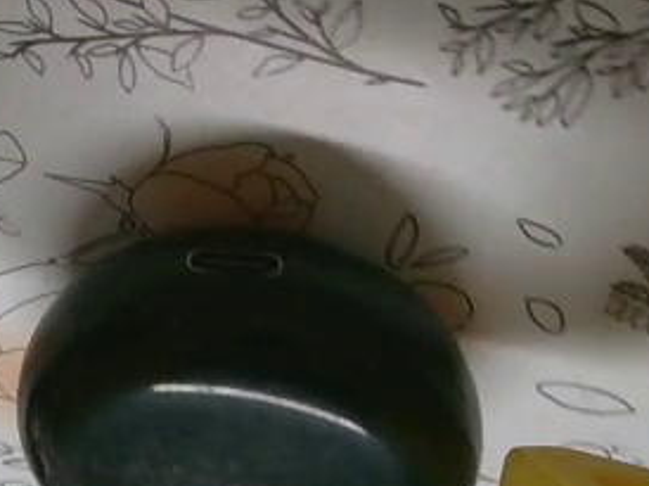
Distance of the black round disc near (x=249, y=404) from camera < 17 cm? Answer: yes
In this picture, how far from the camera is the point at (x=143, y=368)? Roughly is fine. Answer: 9 cm
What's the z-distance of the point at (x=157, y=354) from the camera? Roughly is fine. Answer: 9 cm
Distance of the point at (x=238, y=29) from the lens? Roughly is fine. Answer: 8 cm
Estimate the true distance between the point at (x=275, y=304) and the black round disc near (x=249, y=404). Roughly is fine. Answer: 1 cm
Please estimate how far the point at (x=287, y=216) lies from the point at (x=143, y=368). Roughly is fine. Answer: 2 cm
